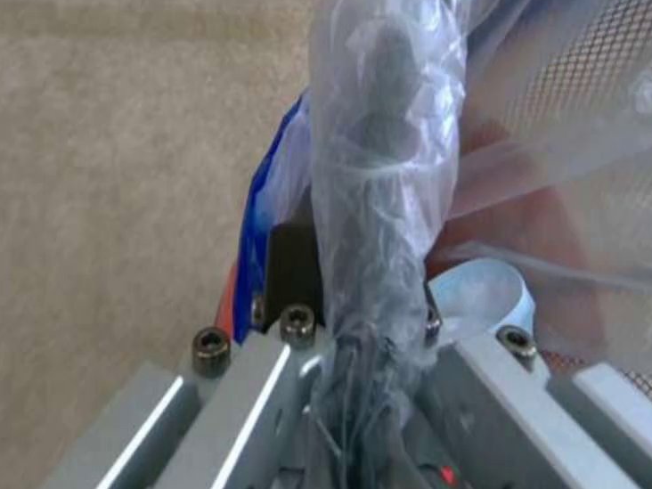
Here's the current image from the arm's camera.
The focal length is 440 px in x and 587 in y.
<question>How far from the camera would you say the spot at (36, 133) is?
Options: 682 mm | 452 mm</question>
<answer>452 mm</answer>
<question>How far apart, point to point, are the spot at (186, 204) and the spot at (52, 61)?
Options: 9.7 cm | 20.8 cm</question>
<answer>20.8 cm</answer>
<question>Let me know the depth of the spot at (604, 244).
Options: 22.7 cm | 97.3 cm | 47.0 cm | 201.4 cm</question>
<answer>22.7 cm</answer>
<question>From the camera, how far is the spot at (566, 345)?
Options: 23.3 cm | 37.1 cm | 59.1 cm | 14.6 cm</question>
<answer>23.3 cm</answer>
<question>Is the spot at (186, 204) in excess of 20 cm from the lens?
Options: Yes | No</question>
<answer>Yes</answer>
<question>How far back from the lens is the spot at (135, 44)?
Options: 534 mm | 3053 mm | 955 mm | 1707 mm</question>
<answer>534 mm</answer>
